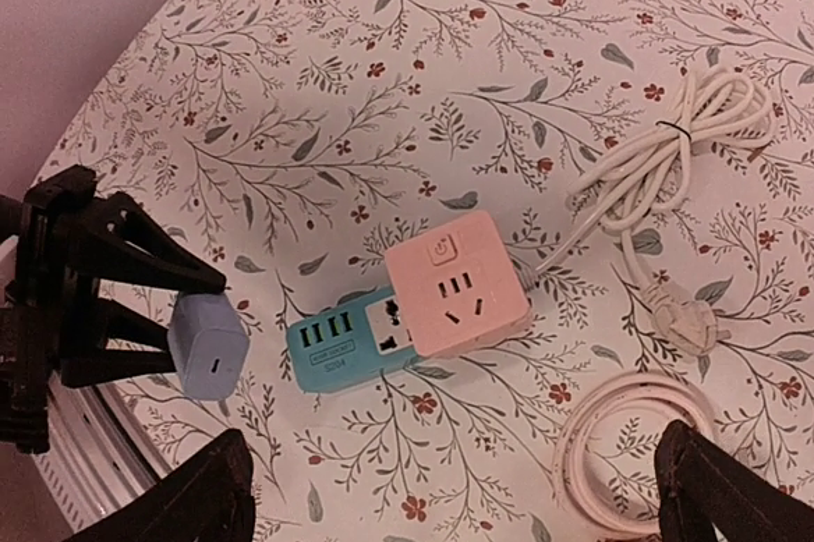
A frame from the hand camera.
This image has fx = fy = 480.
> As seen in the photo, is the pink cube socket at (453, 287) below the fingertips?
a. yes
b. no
b
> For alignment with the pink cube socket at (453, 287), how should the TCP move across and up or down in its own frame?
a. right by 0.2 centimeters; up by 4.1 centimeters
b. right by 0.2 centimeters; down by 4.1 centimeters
b
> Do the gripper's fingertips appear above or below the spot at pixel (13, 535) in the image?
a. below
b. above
b
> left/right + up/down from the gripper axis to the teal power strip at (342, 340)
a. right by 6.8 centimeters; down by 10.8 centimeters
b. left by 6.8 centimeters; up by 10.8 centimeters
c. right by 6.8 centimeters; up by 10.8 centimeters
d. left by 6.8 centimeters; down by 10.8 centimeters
d
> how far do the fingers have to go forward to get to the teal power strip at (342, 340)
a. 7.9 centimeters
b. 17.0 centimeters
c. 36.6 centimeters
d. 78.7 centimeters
b
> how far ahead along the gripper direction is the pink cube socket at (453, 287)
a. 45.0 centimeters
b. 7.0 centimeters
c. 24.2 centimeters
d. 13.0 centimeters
d
